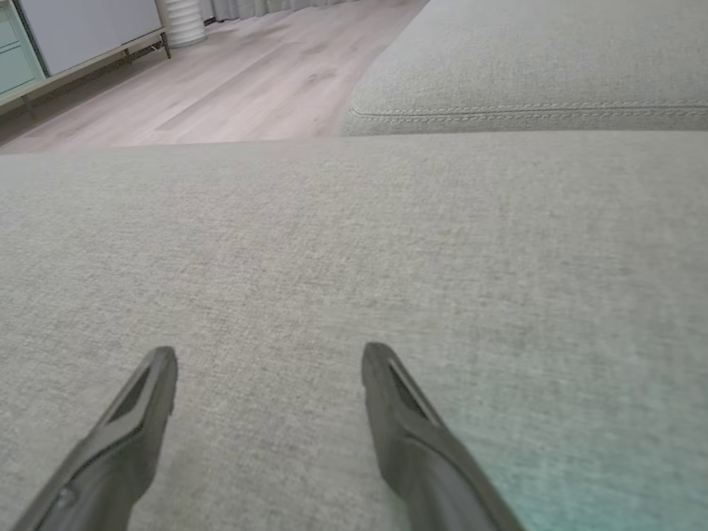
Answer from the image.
The depth of the spot at pixel column 245, row 75 is 208.9 cm.
The depth of the spot at pixel column 430, row 498 is 7.2 cm.
The depth of the spot at pixel column 350, row 42 is 229.5 cm.
The depth of the spot at pixel column 456, row 61 is 45.8 cm.
The depth of the spot at pixel column 317, row 296 is 13.9 cm.
The depth of the spot at pixel column 658, row 483 is 8.8 cm.
From the lens, the spot at pixel column 526, row 111 is about 40.4 cm away.
